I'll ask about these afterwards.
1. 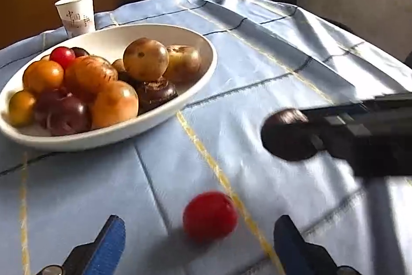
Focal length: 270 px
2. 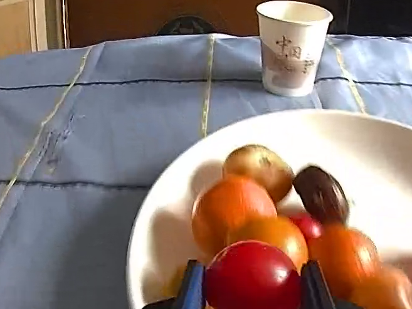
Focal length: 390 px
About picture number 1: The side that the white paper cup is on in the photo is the left.
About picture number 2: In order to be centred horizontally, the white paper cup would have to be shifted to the left.
